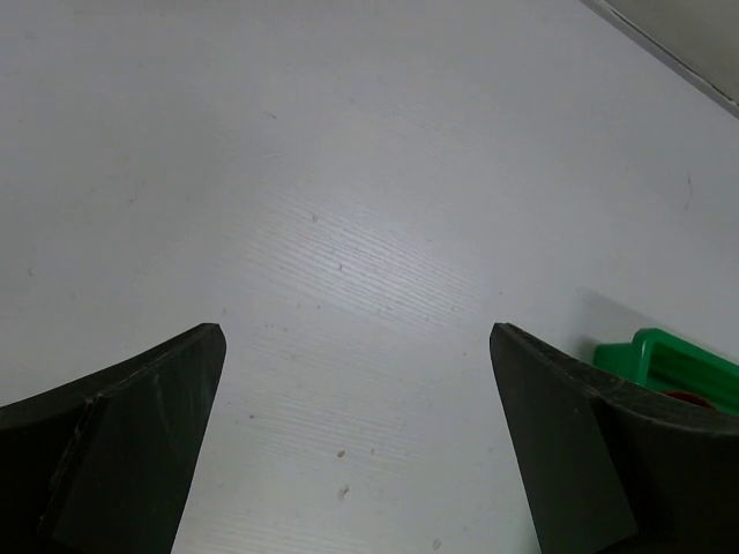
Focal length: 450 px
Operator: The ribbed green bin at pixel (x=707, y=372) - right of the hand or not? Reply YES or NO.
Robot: YES.
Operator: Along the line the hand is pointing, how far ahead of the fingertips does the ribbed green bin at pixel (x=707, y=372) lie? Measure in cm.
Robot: Close to 11.1 centimetres.
